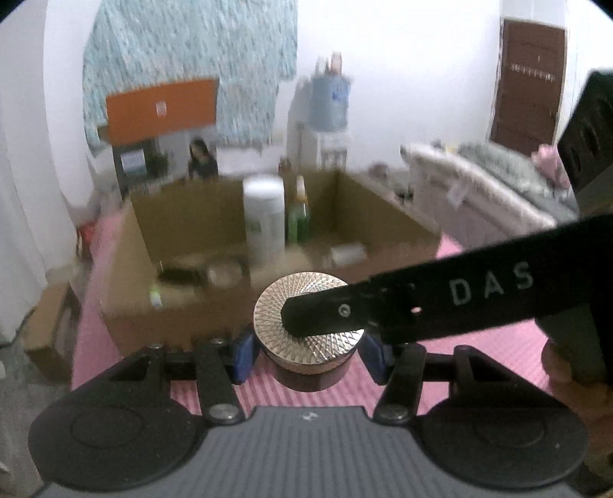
From the viewpoint of this photo, pixel (79, 230) is 105.3 cm away.
Pixel (194, 261) has a depth from the camera of 38.7 cm.
Comparing pixel (220, 64) and pixel (380, 158), the smaller distance from the camera belongs to pixel (220, 64).
